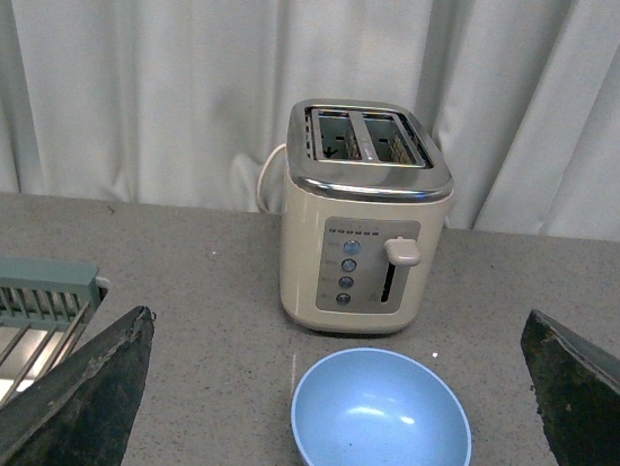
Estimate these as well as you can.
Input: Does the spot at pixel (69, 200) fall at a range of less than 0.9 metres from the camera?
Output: Yes.
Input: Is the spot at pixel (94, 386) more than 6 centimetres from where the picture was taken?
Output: Yes.
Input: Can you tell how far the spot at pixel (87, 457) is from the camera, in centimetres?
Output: 7.2 centimetres.
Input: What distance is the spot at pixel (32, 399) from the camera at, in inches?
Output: 2.6 inches.
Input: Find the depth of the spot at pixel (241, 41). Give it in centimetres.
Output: 55.5 centimetres.
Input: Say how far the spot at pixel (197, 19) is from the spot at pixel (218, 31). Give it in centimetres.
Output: 2.6 centimetres.
